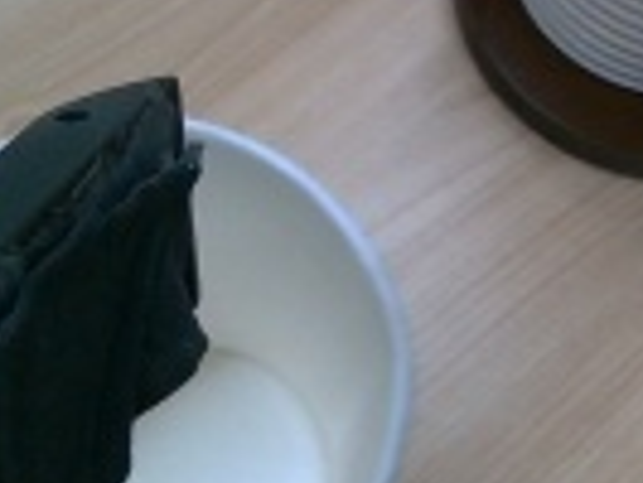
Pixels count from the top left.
[request] Give me the depth of the spot at pixel (374, 224). Answer in metres.
[reply] 0.240 metres
[request] Give me the depth of the spot at pixel (423, 16). Answer in metres.
[reply] 0.259 metres
[request] Give me the depth of the spot at pixel (630, 26). Answer in metres.
[reply] 0.215 metres
[request] Give me the depth of the spot at pixel (495, 277). Answer in metres.
[reply] 0.233 metres
[request] Give me the depth of the spot at pixel (12, 84). Answer in metres.
[reply] 0.254 metres
[request] Give me the depth of the spot at pixel (621, 166). Answer in metres.
[reply] 0.237 metres
